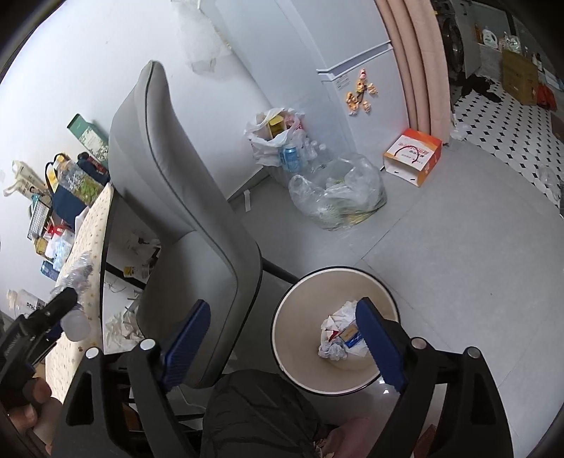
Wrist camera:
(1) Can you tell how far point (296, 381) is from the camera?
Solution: 329 mm
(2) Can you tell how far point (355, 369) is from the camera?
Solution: 473 mm
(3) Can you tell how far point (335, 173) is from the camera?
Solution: 842 mm
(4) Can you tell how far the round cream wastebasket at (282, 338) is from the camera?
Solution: 411 mm
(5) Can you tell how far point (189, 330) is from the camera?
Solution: 86 mm
